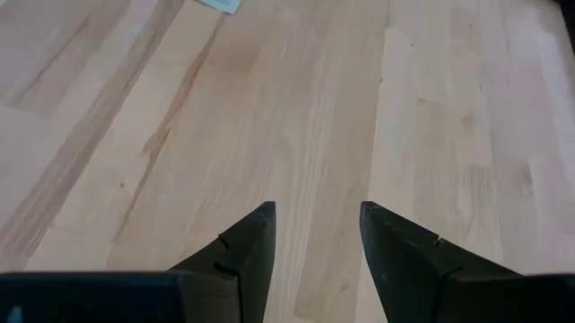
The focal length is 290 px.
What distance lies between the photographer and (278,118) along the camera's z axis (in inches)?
11.04

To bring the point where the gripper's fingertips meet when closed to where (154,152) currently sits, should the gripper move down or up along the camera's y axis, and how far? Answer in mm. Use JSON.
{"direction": "up", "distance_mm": 27}

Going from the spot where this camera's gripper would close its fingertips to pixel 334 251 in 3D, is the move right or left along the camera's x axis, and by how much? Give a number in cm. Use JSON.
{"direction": "right", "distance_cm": 2.7}

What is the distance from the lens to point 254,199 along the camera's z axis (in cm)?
24.3

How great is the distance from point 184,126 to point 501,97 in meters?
0.378

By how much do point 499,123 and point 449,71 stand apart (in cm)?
8.5

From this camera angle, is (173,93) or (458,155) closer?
(173,93)

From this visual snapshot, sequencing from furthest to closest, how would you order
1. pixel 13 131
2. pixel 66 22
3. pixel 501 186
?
pixel 501 186, pixel 66 22, pixel 13 131

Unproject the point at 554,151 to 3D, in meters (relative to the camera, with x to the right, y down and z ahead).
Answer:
(0.315, -0.015, 0.342)

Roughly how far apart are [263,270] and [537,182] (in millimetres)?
366

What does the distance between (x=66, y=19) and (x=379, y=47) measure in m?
0.333

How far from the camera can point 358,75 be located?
325mm

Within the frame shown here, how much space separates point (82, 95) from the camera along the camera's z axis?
249 mm

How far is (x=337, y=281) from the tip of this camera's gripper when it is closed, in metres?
0.145

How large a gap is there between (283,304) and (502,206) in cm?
24.3

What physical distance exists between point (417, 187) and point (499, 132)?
0.478 feet

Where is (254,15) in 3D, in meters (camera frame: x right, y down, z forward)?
(-0.039, -0.169, 0.330)

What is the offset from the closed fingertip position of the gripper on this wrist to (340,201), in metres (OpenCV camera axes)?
(0.035, 0.015, 0.150)

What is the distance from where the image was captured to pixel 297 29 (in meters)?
0.336

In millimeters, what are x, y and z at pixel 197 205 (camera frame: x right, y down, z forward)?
(-73, 33, 232)

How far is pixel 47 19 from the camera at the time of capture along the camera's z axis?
0.272m

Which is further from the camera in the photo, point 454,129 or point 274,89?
point 454,129

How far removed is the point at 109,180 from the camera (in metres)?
0.225

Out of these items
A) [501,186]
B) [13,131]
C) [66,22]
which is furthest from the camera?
[501,186]

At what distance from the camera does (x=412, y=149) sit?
299 mm

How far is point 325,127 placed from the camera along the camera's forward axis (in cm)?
28.8

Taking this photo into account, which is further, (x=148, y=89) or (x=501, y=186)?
(x=501, y=186)
